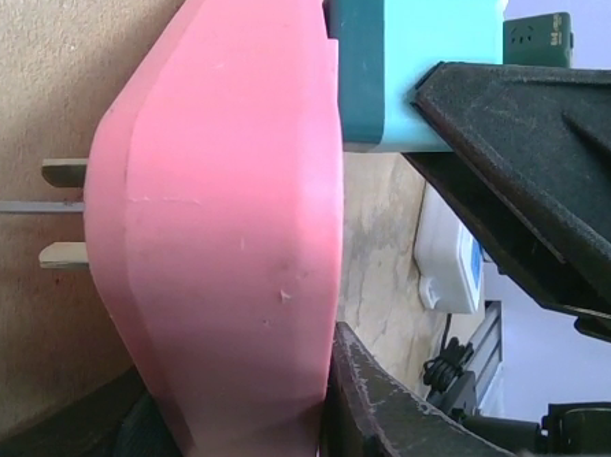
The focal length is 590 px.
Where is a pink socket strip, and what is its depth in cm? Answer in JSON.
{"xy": [217, 152], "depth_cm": 7.4}
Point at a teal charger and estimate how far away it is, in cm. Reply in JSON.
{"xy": [406, 26], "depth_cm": 14.2}
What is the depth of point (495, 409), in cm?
63.8
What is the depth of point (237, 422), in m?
0.11
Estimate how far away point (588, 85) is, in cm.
14.2
